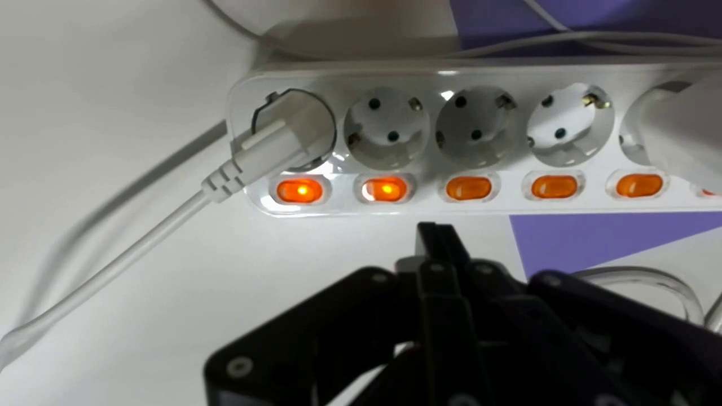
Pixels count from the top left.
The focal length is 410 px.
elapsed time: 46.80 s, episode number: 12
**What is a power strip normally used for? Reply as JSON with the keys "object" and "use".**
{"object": "power strip", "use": "supplying electricity to several devices from one wall outlet"}

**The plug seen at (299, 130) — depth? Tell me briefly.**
About 17.2 centimetres.

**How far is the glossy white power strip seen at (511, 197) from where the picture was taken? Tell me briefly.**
About 20.8 centimetres.

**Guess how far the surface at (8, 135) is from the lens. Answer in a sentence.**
It's roughly 23.2 centimetres from the lens.

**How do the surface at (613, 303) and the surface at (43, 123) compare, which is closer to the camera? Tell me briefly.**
The surface at (613, 303), it seems.

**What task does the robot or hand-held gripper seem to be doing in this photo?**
Operating a power strip

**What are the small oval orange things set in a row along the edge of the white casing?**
Switches

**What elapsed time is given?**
46.80 s

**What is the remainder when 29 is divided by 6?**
The remainder is 5.

